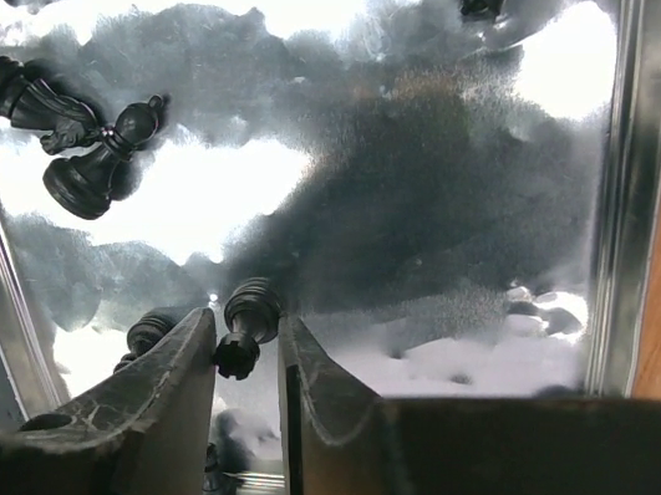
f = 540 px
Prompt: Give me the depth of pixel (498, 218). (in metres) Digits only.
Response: 0.140

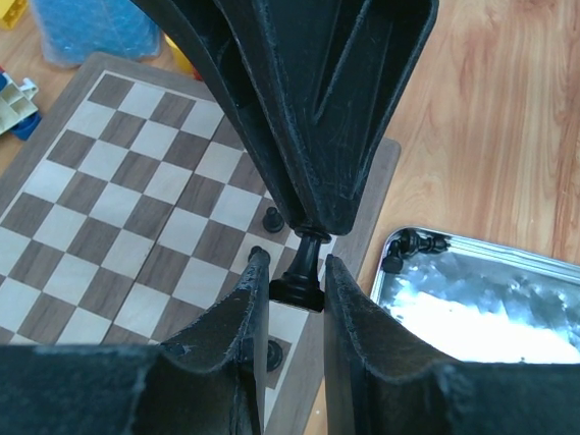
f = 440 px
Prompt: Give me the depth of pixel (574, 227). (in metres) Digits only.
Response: 0.338

